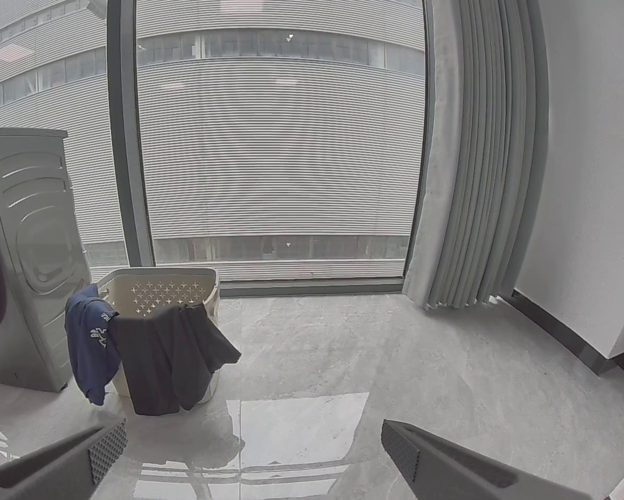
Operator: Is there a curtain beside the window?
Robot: Yes, a grey curtain hangs on the right side of the window.
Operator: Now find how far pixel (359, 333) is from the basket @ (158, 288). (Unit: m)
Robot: Estimated: 0.829 m.
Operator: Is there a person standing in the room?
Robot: No, nobody is in view.
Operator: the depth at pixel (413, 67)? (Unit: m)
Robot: Approximately 1.317 m.
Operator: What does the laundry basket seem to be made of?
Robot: It seems to be made of plastic.
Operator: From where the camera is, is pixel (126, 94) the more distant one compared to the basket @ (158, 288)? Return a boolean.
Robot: True
